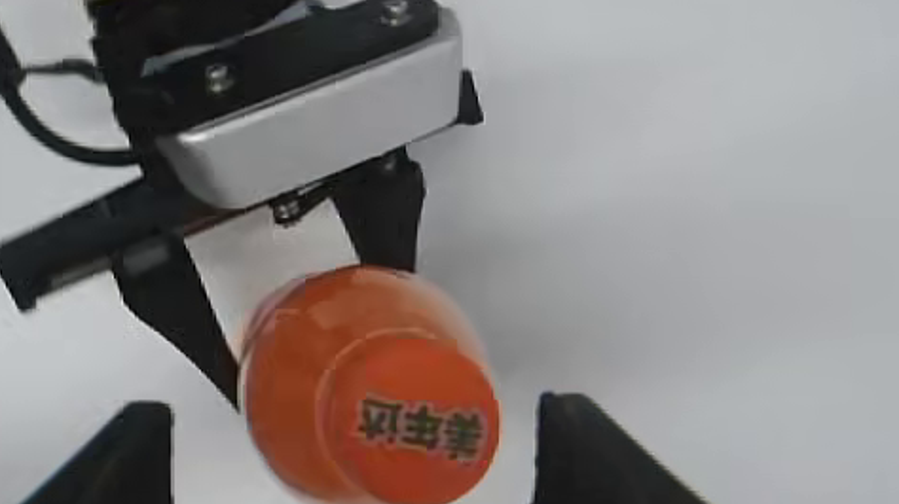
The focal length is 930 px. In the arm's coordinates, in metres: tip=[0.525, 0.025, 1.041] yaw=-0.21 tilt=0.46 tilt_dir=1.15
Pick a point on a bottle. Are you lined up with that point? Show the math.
Bottle: at (368, 402)
Going straight down, the gripper lands at: (334, 428)
Error right in the picture ≈ 0.006 m
Error up in the picture ≈ 0.004 m
Picture right, in the arm's axes = (cos(yaw), sin(yaw)) = (cos(-0.21), sin(-0.21)) = (0.978, -0.208)
Picture up, in the arm's axes = (-sin(yaw), cos(yaw)) = (0.208, 0.978)
Move = error right * picture right + error up * picture up = 0.006 * (0.978, -0.208) + 0.004 * (0.208, 0.978) = (0.007, 0.003) m
Goal = tip + move = (0.525, 0.025) + (0.007, 0.003) = (0.532, 0.028) m
Distance to move = sqrt(0.007^2 + 0.003^2) = 0.008 m
Lined up (within 0.02 m)? 0.008 < 0.02, so yes
